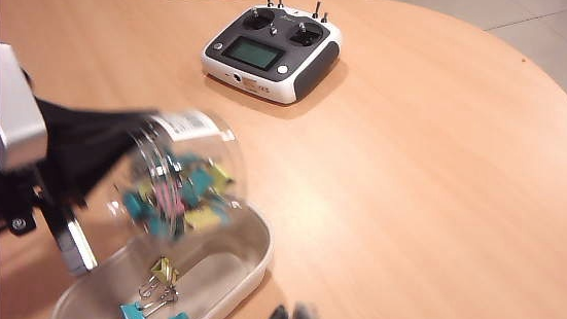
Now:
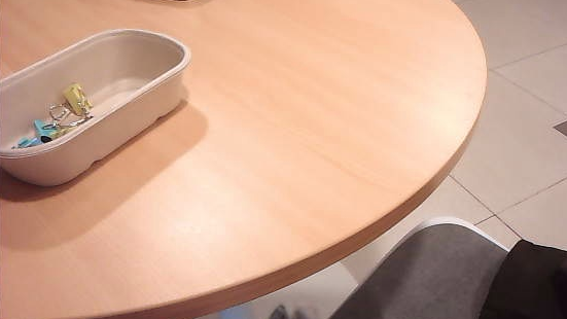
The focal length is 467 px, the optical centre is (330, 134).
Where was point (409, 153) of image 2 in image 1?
out of view
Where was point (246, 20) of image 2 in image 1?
[344, 142]
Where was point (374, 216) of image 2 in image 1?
out of view
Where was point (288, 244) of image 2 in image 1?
out of view
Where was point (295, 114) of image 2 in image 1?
[381, 312]
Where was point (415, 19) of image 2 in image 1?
[538, 154]
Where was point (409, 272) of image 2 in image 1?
out of view
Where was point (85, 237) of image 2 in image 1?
out of view
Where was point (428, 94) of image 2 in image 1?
[541, 298]
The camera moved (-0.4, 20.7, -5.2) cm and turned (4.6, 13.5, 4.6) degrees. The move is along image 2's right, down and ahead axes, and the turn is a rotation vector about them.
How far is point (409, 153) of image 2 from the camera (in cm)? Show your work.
In image 1: out of view, so can't triangulate
Depth by eye ≈ 40.8 cm
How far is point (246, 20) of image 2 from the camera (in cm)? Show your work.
In image 1: (344, 142)
Lens distortion: small
Without the rotation = (344, 142) rotated by (-4.6, -13.5, -4.6) degrees = (235, 184)
Disparity in y = 184 − 20 = 164 px
Pixels from centre = 184 − 134 = 50 px
Depth = (focal length × move down − pixels from centre × move ahead) ÷ disparity = (467 × 20.7 − 50 × (-5.2)) ÷ 164 = (9666.9 − (-260)) ÷ 164 = 9926.9 ÷ 164 = 60.5 cm
